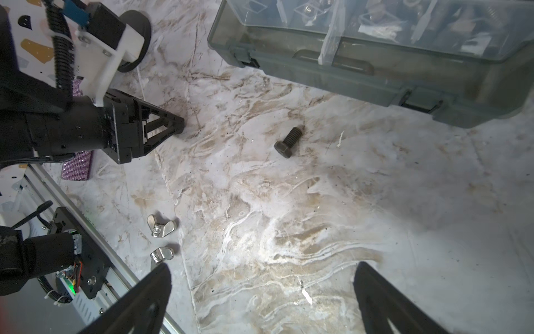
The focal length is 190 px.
offset from gripper axis to the black screw near (284, 145) = 2.3 cm to the right; 1.2 cm up
the smoky-grey organizer box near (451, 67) left-right relation to gripper = Right
the black screw near (284, 145) distance from lens = 21.4 cm
